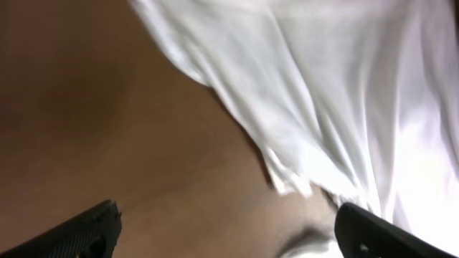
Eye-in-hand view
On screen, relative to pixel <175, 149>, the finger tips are lower.
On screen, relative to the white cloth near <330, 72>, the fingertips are lower.
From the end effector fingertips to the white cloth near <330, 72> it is 24.9 cm.
